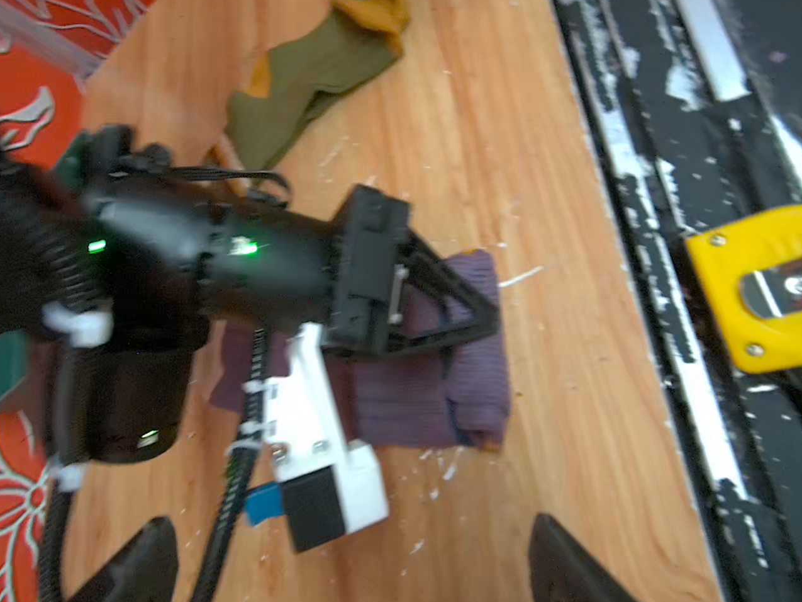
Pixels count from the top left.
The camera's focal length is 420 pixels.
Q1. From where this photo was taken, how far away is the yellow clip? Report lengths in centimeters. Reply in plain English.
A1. The distance between the lens and the yellow clip is 16.0 cm.

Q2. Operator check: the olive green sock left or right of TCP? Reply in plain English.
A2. To grasp the olive green sock, the jaws have to slide left.

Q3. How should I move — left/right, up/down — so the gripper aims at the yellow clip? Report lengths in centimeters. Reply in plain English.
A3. Aiming the tool tip at the yellow clip without moving forward requires 17.2 cm to the right and 1.9 cm up.

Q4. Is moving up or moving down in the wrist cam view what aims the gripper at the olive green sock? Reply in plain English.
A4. In my own camera frame, to point at the olive green sock I have to go up.

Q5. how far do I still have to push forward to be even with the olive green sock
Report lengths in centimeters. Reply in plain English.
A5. To be level with the olive green sock, the gripper must still advance 32.9 cm.

